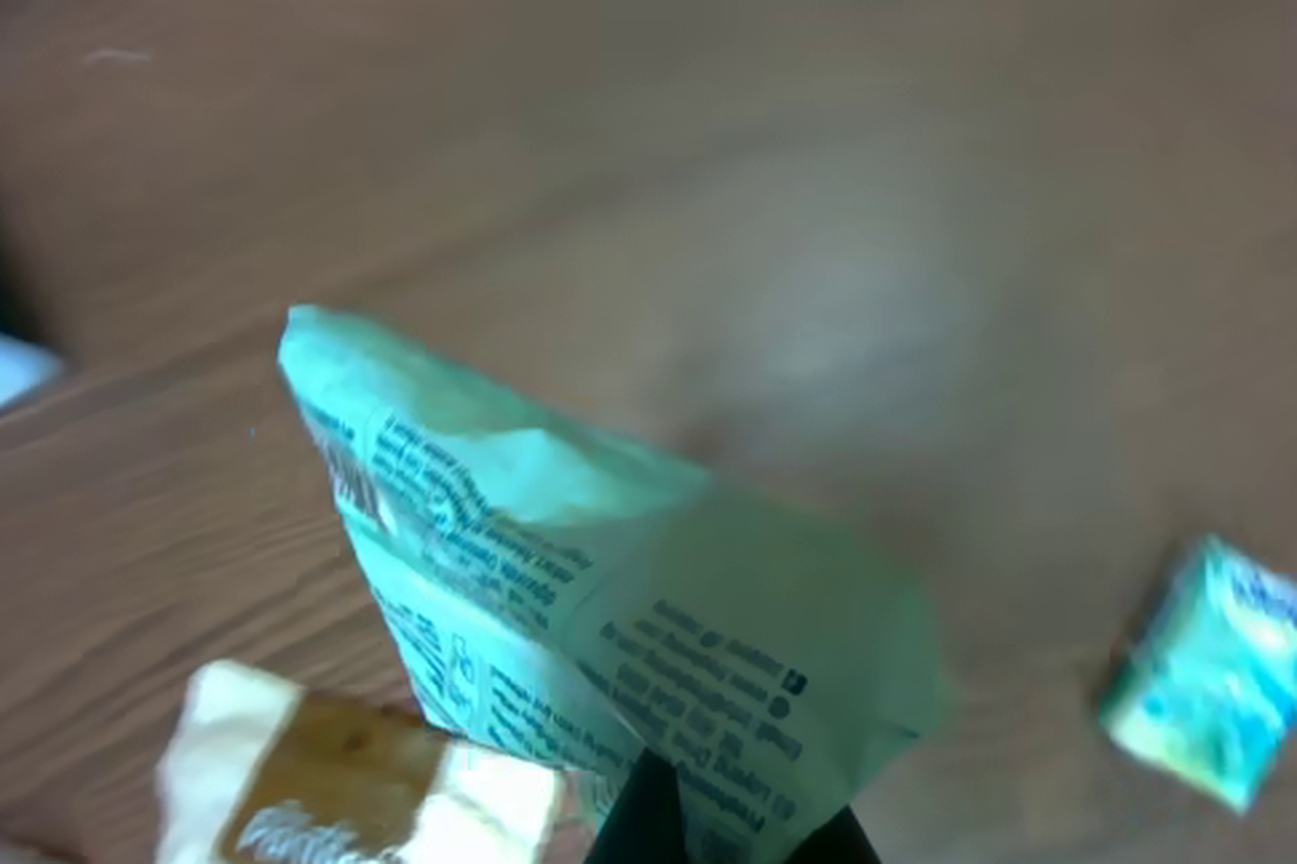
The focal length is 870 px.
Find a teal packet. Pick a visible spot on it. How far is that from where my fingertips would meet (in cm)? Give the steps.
Where the fingertips would meet: at (758, 796), depth: about 9.5 cm
Teal packet: at (1228, 659), depth: about 28.4 cm
Ahead = object depth - fingertip depth = 28.4 - 9.5 = 18.9 cm
Right of the fingertips: about 15.5 cm
Down from the fingertips: about 2.5 cm
Total distance = sqrt(ahead^2 + right^2 + down^2) = sqrt(18.9^2 + 15.5^2 + 2.5^2) = 24.6 cm
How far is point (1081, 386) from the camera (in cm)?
30.6
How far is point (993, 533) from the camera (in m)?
0.312
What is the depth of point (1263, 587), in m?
0.283
